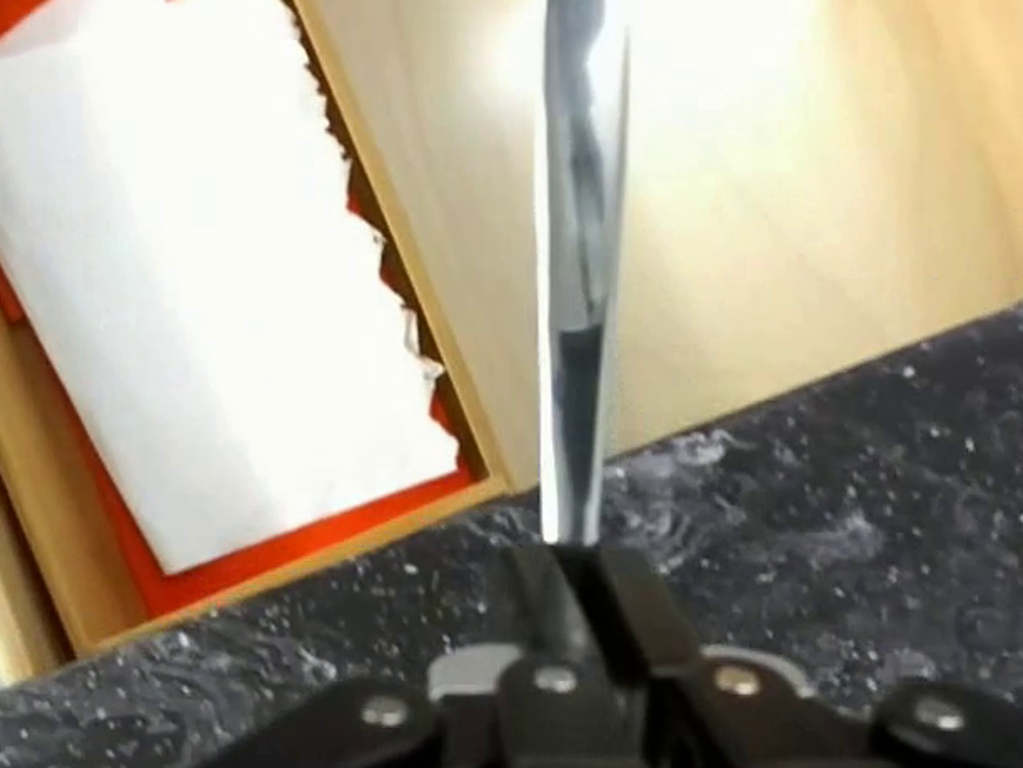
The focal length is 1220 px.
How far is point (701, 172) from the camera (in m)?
0.440
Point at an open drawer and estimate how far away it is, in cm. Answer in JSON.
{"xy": [920, 189], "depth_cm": 43.2}
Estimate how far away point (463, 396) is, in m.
0.417
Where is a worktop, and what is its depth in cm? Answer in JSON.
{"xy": [950, 439], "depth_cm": 28.4}
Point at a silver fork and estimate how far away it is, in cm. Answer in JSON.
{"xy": [581, 224], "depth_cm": 16.5}
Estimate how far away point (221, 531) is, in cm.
43.7
